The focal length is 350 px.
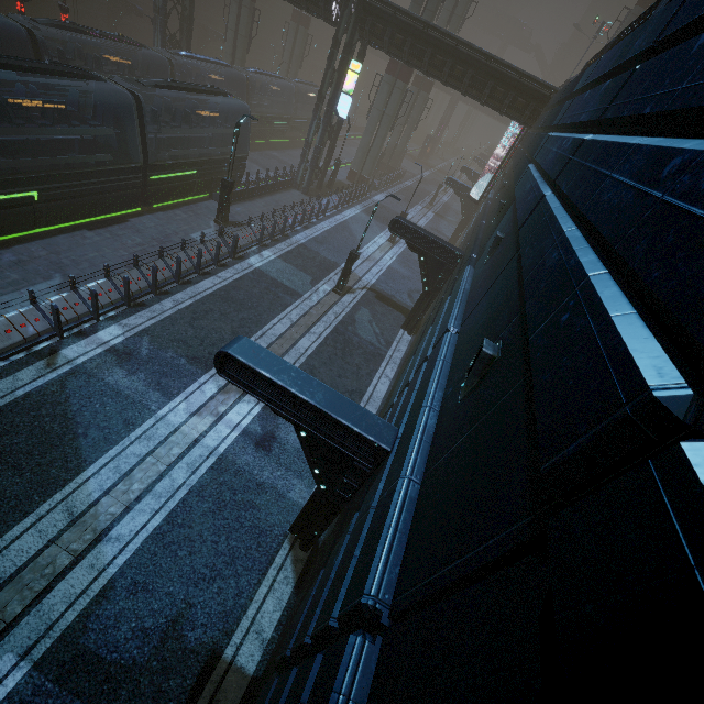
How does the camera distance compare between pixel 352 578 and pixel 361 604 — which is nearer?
pixel 361 604

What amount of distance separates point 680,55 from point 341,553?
24.0 ft

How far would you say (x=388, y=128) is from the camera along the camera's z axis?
31781 mm

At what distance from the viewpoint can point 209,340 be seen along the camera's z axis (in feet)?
42.8

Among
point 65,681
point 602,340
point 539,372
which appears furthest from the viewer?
point 65,681

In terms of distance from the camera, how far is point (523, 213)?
707cm

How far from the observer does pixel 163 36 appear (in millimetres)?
25578

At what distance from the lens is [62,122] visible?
14.0 m

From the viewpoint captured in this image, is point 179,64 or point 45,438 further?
point 179,64

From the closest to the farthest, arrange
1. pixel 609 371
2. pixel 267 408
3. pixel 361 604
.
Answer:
1. pixel 609 371
2. pixel 361 604
3. pixel 267 408

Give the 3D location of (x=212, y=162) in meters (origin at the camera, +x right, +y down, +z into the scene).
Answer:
(-8.00, -10.91, 20.23)

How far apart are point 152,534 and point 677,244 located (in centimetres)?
1010

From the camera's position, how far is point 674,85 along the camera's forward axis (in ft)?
10.6

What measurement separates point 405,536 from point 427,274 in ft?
47.4

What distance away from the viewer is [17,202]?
1249 cm

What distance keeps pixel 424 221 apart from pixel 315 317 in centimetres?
2369

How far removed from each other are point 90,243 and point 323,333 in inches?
400

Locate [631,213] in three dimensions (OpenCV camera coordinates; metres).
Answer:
(2.07, -1.02, 2.60)

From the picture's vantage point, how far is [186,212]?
19.0 m

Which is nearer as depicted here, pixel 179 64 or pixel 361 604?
pixel 361 604

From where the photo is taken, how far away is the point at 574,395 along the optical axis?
2.01m

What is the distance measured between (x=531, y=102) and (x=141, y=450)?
25.2 metres

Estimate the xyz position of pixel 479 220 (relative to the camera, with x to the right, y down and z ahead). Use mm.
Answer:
(6942, -7183, 19234)
